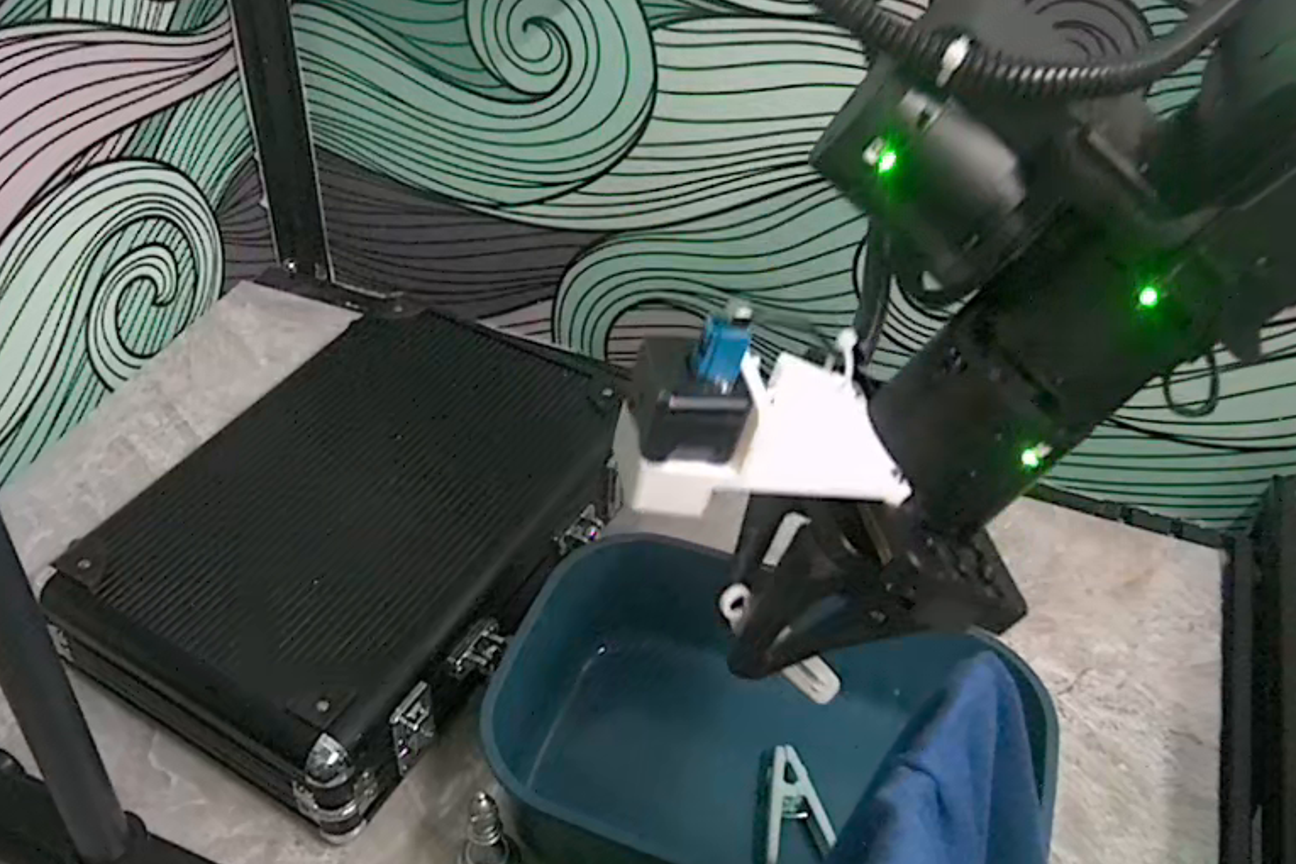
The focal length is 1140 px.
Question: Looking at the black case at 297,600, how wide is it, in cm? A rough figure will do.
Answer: 29

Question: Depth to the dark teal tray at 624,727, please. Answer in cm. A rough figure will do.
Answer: 58

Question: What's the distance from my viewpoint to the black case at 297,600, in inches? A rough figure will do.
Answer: 22

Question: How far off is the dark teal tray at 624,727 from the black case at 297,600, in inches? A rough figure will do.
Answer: 7

